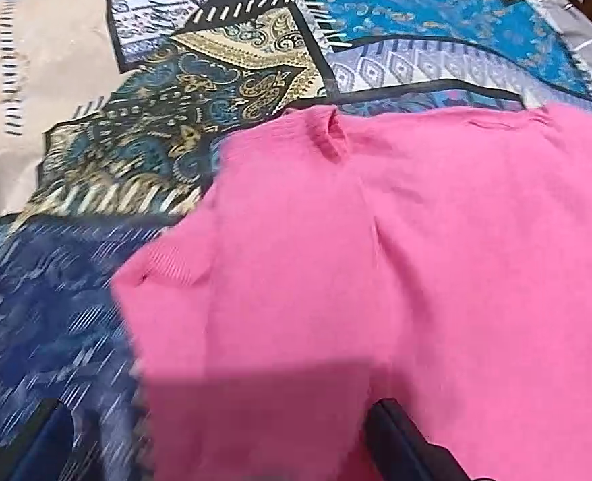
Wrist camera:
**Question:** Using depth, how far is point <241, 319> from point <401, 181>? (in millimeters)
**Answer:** 80

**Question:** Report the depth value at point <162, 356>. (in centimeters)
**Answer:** 12.5

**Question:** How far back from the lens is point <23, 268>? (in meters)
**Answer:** 0.163

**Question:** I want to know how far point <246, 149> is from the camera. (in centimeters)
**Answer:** 18.5

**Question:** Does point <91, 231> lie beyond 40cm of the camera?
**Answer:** No

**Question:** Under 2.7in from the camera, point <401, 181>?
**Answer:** No

